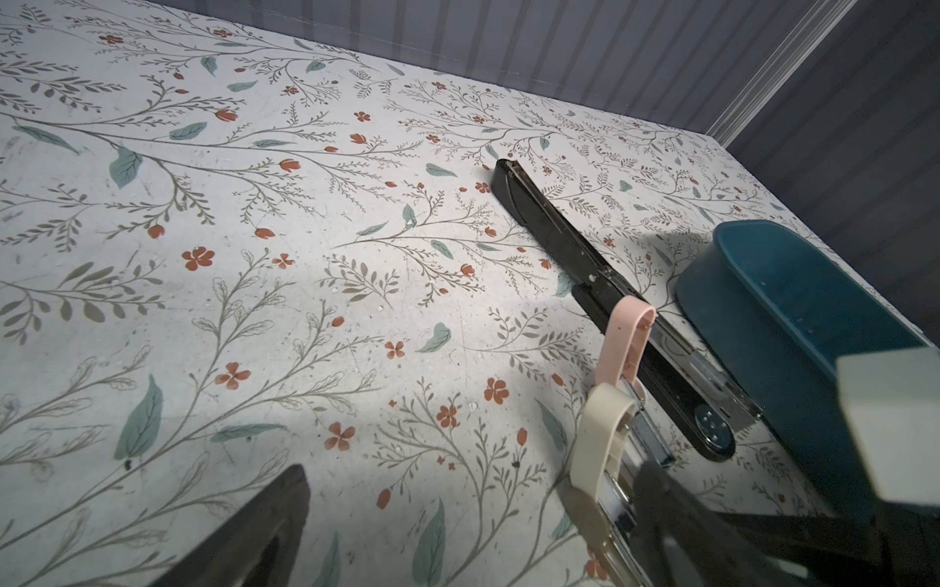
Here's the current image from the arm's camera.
To focus on the beige stapler near x=600, y=441 instead of the black stapler near x=574, y=255, should a photographer set the lens farther or nearer?
nearer
To bring the beige stapler near x=600, y=441 within the gripper's grasp, should the gripper travel toward the camera image's left side?
no
Which gripper side, right or left, should face away from the beige stapler near x=600, y=441 for a sideways push, as the camera sees it?
left
